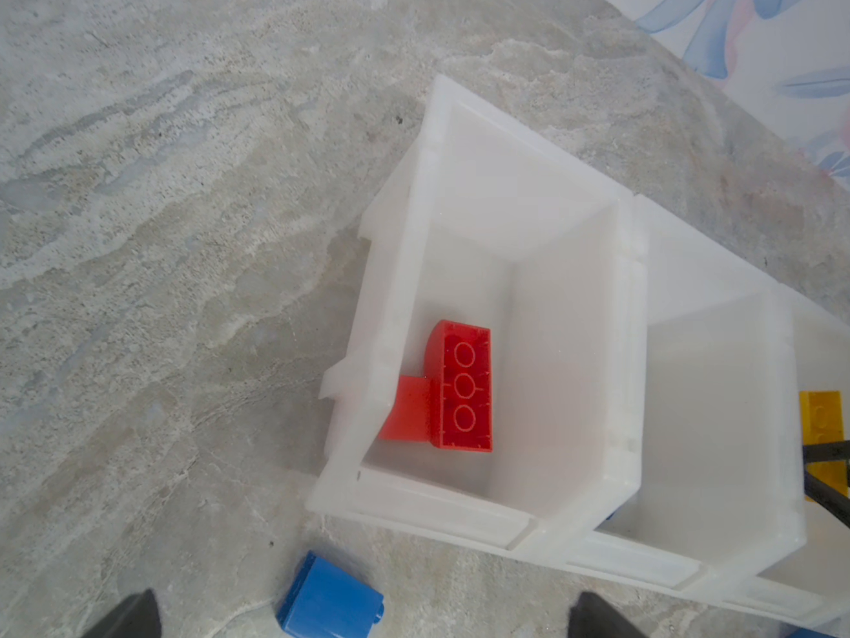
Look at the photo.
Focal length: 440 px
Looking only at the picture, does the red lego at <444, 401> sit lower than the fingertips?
no
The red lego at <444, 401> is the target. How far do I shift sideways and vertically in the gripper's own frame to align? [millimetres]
right 42 millimetres, down 33 millimetres
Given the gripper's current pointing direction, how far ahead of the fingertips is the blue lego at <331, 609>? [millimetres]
63 millimetres
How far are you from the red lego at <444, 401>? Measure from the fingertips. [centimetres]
14.4 centimetres
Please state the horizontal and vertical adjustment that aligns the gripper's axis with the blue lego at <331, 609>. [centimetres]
left 1.5 centimetres, down 9.0 centimetres
